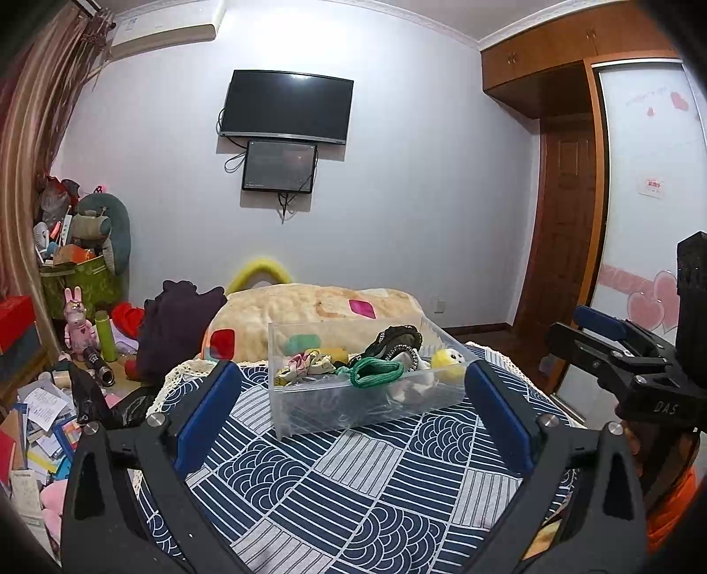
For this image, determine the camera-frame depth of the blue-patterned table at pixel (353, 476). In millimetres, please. 221 mm
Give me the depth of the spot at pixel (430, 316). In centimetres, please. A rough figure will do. 202 cm
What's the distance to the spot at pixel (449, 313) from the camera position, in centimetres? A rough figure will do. 207 cm
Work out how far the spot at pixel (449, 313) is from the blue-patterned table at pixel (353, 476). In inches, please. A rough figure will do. 79 in
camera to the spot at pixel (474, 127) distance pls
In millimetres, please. 1661 mm
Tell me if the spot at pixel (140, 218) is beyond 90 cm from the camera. Yes
